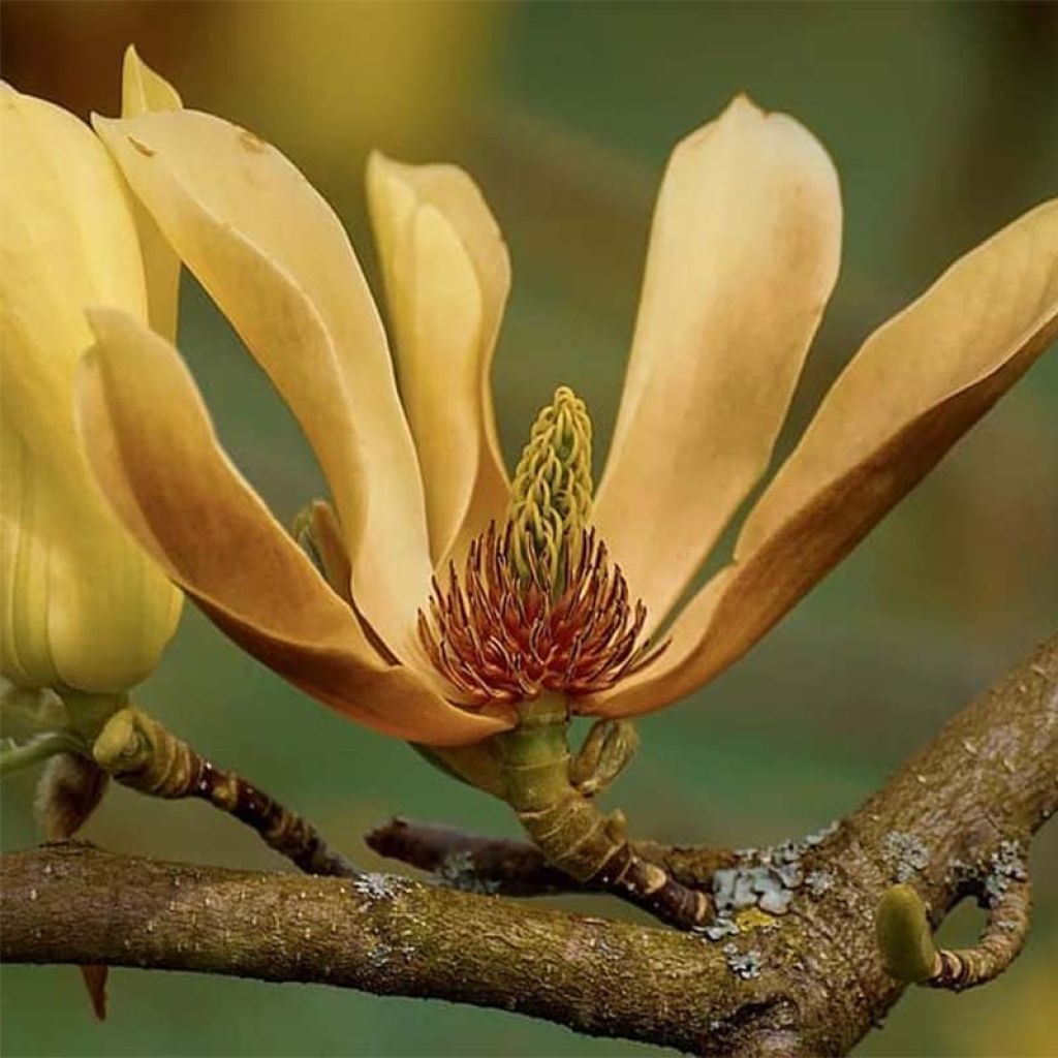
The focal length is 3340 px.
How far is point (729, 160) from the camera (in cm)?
43.2
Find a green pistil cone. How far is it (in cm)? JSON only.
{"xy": [553, 490], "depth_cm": 40.5}
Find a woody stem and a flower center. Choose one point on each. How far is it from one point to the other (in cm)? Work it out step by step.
Woody stem: pixel (211, 784), depth ≈ 39.3 cm
Flower center: pixel (539, 583), depth ≈ 41.0 cm
Gap in the image plane ≈ 4.5 cm
Depth gap = 41.0 - 39.3 = 1.7 cm
Straight-line distance = √(gap in the image plane² + depth gap²) = √(4.5² + 1.7²) = 4.8 cm
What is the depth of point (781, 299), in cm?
41.9
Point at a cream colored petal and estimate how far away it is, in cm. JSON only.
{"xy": [296, 332], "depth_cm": 36.7}
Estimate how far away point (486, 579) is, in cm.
41.5
